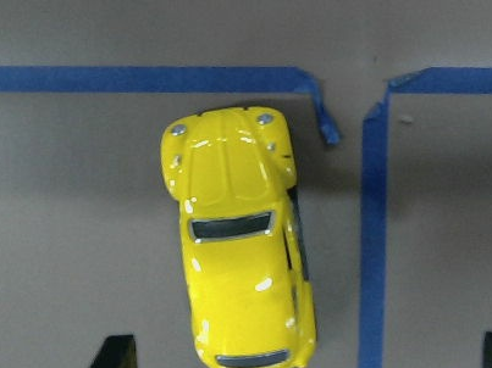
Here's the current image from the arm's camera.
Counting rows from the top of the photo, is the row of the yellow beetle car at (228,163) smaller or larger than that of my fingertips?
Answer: The row number is smaller for the yellow beetle car at (228,163).
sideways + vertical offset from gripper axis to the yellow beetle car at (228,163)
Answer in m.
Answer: Move 0.026 m left and 0.044 m up.
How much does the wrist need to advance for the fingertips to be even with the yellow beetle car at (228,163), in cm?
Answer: The yellow beetle car at (228,163): 4.3 cm.
